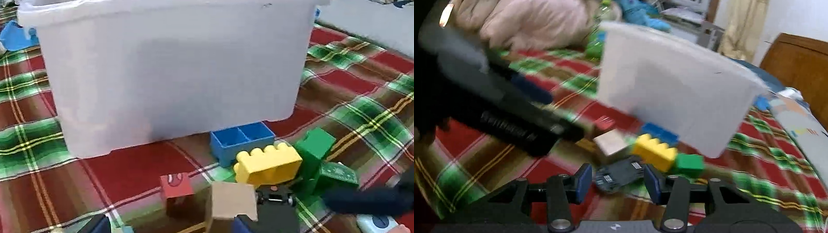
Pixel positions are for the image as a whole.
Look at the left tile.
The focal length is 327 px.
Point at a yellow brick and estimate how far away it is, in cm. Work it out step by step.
Position in the image: (267, 166)
Edge pixels: (233, 173), (302, 157)
Apparent size = sqrt((302 - 233)^2 + (173 - 157)^2) = 71 px
True size ≈ 5.4 cm
Distance from the camera = focal length * true size / apparent size = 327 * 5.4 / 71 = 24.9 cm
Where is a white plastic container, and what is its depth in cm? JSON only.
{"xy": [171, 55], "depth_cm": 24.6}
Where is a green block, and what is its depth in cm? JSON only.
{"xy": [315, 148], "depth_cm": 23.7}
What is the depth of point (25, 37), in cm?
23.5
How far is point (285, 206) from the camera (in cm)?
21.1
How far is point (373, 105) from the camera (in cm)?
33.4
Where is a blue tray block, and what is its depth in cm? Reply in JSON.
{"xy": [242, 140], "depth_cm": 26.2}
